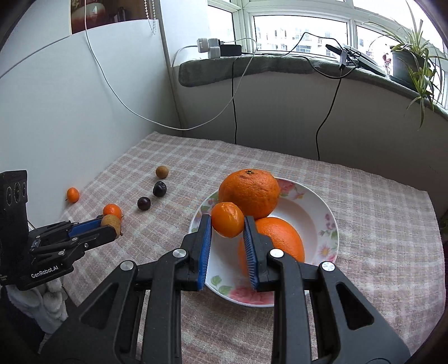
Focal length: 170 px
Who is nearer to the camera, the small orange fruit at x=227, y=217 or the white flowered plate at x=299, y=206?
The small orange fruit.
